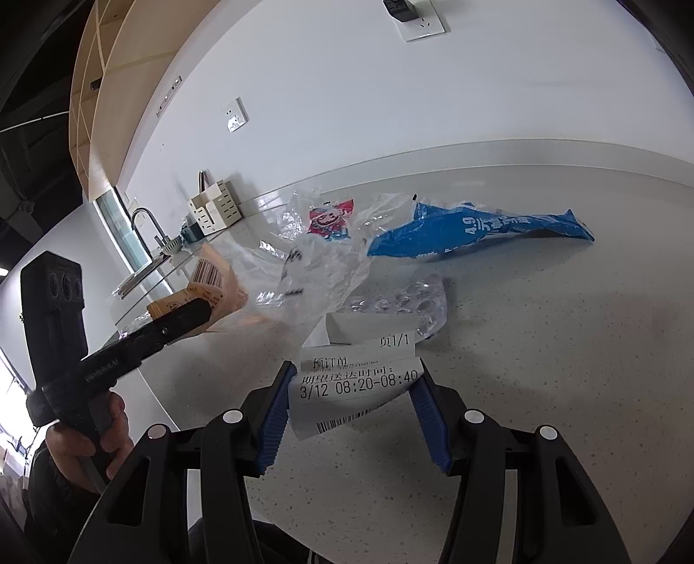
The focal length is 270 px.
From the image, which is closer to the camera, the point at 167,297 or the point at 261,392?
the point at 261,392

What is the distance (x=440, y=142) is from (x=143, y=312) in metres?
0.760

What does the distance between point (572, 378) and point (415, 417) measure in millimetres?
86

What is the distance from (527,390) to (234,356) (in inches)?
8.64

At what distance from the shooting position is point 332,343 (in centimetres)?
12.4

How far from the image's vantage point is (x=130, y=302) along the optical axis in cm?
68.3

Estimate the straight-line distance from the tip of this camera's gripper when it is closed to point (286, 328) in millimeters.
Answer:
107

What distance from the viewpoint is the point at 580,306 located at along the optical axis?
125mm

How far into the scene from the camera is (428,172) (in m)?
0.506

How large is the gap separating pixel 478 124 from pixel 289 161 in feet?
1.630

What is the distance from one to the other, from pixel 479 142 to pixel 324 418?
0.541 m

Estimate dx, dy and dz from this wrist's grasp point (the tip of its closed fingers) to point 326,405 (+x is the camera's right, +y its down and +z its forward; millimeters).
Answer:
(-11, 7, -26)

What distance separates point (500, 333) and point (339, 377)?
0.099 metres

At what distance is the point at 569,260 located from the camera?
159 mm

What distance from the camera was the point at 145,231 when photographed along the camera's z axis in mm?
1644

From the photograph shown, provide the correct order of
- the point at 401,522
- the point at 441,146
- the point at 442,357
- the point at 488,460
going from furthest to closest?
the point at 441,146, the point at 442,357, the point at 401,522, the point at 488,460

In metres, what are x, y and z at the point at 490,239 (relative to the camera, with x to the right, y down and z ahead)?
(0.131, -0.056, 0.221)

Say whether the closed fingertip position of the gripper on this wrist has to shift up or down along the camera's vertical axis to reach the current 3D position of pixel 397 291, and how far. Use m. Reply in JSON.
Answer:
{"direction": "up", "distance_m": 0.043}

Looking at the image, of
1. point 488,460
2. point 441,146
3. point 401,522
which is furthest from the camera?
point 441,146

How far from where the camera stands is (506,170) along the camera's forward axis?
0.382m

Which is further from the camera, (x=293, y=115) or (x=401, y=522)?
(x=293, y=115)

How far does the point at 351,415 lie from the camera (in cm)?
10.6

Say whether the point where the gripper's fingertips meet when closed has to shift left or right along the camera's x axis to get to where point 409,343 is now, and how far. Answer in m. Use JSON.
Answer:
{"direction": "right", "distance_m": 0.026}

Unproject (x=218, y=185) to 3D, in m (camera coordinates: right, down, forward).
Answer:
(-0.458, -0.394, 0.788)

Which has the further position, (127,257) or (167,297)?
(127,257)

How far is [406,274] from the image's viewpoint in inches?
8.70

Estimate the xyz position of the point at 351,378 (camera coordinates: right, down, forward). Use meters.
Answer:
(0.000, 0.033, 0.107)
